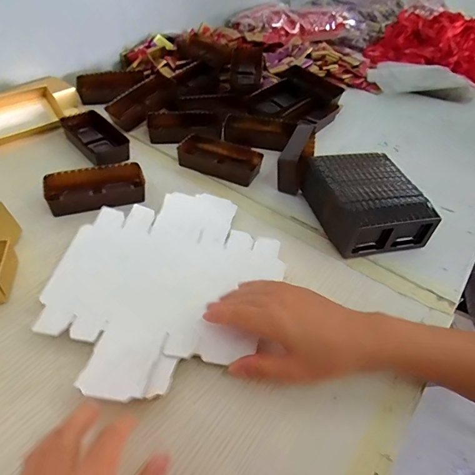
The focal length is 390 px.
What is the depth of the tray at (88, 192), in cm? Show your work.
Edge pixels: (43, 196), (144, 179)
Physical span ≈ 12.8 cm
Apparent span = √((144 - 43)² + (196 - 179)²) = 102 px
Distance = focal length × physical span / apparent span = 390 × 12.8 / 102 = 48.9 cm
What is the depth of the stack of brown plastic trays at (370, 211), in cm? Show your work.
Edge pixels: (307, 203), (431, 204)
Physical span ≈ 15.2 cm
Apparent span = √((431 - 307)² + (204 - 203)²) = 124 px
Distance = focal length × physical span / apparent span = 390 × 15.2 / 124 = 47.8 cm
